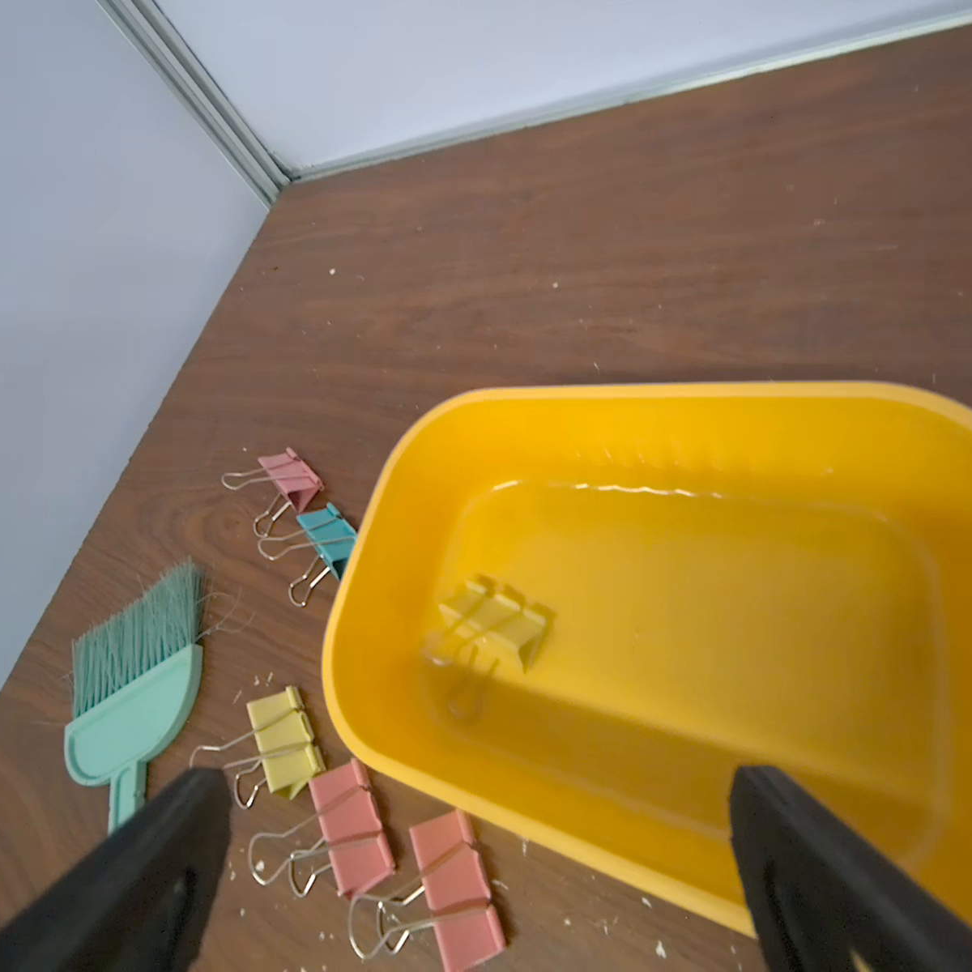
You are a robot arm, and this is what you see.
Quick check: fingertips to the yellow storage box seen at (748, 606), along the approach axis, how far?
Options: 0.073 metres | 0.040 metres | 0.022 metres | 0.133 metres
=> 0.133 metres
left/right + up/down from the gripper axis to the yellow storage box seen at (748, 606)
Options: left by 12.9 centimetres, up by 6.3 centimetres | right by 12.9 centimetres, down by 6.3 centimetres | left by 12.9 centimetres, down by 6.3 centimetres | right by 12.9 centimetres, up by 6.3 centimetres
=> right by 12.9 centimetres, down by 6.3 centimetres
